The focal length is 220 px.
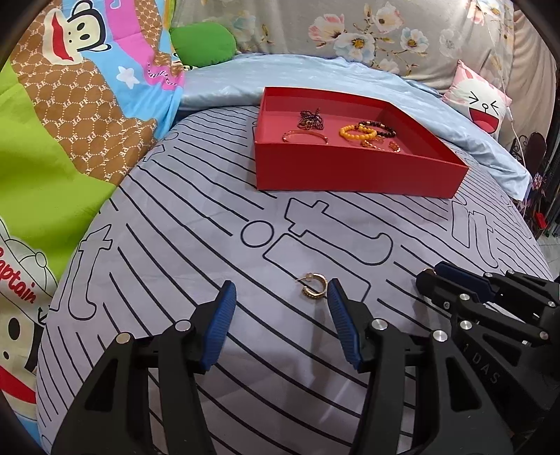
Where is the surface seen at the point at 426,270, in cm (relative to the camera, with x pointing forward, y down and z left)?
(12.9, 3.1, -10.7)

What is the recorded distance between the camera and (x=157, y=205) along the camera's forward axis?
0.589 ft

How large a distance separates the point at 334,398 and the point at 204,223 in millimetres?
156

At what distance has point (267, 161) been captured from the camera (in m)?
0.172

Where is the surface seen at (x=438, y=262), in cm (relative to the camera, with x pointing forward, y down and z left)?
(14.9, 3.1, -13.7)

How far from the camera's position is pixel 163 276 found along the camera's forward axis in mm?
134

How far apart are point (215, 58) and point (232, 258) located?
37.96 inches

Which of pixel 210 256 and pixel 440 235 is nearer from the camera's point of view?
pixel 210 256

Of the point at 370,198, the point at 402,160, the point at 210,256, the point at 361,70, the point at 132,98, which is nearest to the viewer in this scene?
the point at 210,256

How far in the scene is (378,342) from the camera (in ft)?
0.217

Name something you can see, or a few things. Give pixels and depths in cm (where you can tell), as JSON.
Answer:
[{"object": "pink-and-white face cushion", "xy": [482, 105]}, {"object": "light blue pillow", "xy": [314, 75], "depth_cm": 49.7}, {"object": "thin gold bangle", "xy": [306, 135]}, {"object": "red tray", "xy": [350, 172], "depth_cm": 18.2}, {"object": "green cushion", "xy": [203, 44]}, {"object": "cartoon-print blanket", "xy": [70, 116]}]

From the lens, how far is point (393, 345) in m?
0.061

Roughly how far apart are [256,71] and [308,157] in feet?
1.749

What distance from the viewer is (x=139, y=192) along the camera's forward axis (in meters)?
0.190

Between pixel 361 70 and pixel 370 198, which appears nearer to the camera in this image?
pixel 370 198

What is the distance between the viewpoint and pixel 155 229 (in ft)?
0.527

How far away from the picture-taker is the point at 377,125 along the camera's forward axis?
337 millimetres

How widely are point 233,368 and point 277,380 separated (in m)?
0.025
